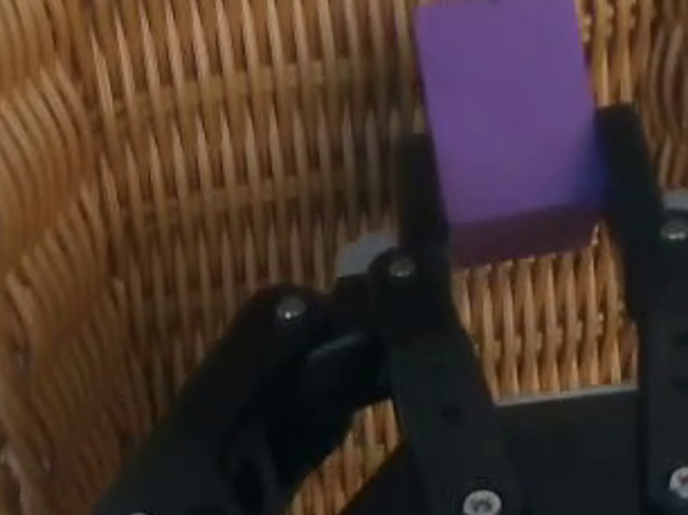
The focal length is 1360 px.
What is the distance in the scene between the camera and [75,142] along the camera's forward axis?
0.30m

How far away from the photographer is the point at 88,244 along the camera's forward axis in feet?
1.01

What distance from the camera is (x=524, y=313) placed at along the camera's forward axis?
350 mm

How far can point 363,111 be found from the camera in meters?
0.32

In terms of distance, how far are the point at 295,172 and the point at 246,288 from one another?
0.103 feet

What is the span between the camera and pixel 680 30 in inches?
12.76

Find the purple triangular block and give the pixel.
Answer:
(509, 118)

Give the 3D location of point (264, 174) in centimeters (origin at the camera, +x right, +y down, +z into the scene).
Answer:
(-1.9, -1.9, 32.1)

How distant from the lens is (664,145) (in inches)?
13.21

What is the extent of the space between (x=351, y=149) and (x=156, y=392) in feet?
0.26

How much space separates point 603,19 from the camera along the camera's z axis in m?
0.32

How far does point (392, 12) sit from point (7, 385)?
11.8cm

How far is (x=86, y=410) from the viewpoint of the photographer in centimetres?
31.1

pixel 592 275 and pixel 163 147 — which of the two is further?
pixel 592 275

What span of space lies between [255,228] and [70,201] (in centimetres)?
4.5

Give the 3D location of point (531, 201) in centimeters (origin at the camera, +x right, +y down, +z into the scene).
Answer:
(2.9, -0.9, 21.7)
